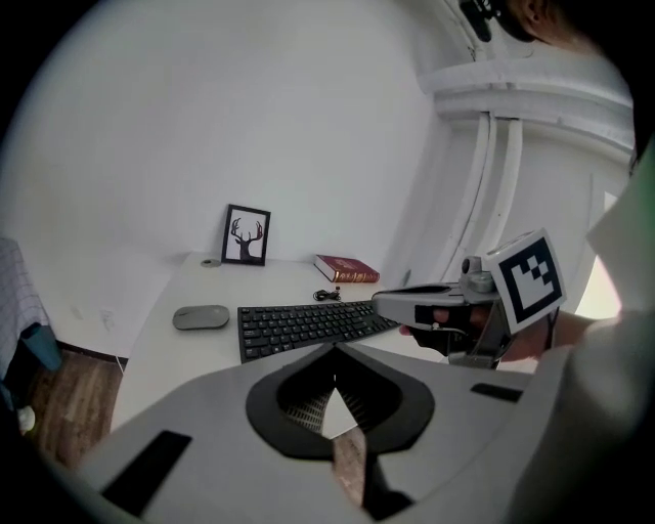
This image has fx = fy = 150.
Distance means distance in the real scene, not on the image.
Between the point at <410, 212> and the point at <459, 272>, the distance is 47.1 cm.
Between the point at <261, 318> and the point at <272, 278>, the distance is 20.8 cm.
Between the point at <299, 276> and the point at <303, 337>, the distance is 29.6 cm.
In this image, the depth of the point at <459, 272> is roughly 68.8 cm.
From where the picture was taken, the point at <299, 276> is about 54.9 cm away.
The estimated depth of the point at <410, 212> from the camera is 90.6 cm.
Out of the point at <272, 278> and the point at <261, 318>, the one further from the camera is the point at <272, 278>.
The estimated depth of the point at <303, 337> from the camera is 27.4 cm.
